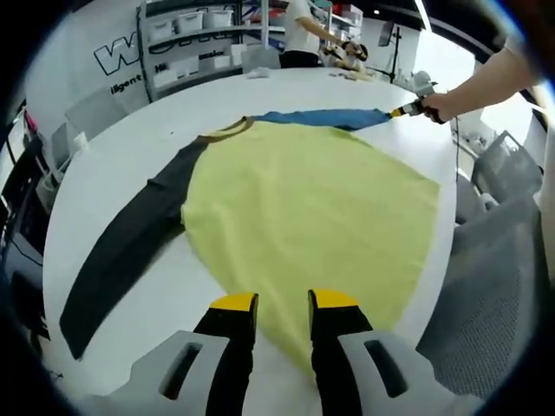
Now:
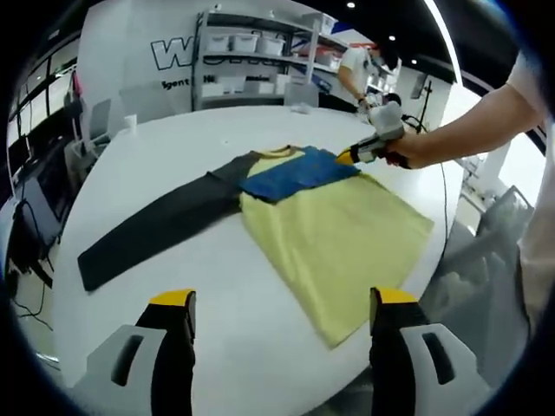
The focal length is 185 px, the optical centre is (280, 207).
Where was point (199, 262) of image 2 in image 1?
[154, 311]
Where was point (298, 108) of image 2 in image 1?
[256, 74]
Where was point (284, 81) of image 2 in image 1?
[240, 51]
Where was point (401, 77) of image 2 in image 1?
[364, 28]
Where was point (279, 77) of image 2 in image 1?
[234, 48]
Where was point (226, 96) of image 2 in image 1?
[181, 80]
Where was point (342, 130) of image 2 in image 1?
[309, 86]
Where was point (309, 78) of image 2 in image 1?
[266, 42]
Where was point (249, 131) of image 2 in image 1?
[199, 111]
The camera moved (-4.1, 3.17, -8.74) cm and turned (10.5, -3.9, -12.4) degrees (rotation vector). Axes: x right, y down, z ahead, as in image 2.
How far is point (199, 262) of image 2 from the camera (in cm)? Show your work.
Match in image 1: (154, 311)
Lens distortion: too large to triangulate
Depth by eye ≈ 21.3 cm
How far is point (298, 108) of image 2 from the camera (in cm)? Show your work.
Match in image 1: (256, 74)
Lens distortion: too large to triangulate
Depth by eye ≈ 99.2 cm
